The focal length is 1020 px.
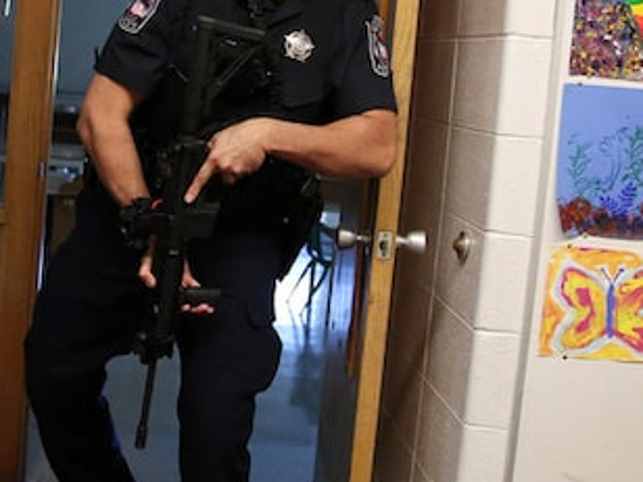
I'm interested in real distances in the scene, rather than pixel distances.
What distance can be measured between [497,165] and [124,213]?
28.8 inches

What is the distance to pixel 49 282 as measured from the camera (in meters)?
2.20

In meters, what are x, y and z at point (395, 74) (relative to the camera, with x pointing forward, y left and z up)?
(2.12, -0.15, 0.34)

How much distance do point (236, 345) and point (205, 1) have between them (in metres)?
0.70

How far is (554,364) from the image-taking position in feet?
6.93

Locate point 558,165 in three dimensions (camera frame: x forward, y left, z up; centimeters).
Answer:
(204, -44, 15)

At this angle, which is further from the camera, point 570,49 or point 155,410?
point 155,410

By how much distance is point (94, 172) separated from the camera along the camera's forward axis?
2.14 m

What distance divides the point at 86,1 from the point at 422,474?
9.64 metres

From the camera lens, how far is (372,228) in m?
2.17

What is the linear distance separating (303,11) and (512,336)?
0.77 meters

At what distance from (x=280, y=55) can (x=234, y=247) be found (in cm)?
40

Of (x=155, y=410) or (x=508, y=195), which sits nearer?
(x=508, y=195)

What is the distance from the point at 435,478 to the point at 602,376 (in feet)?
1.41

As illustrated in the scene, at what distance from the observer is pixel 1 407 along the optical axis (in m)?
2.83

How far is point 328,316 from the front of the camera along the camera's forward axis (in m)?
2.70

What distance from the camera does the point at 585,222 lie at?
2.07 meters

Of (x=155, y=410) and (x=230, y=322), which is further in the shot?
(x=155, y=410)

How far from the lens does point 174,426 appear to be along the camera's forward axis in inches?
138

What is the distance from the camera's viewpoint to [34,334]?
220 cm

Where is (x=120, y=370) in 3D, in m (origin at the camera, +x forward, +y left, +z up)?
(4.22, 0.84, -0.53)
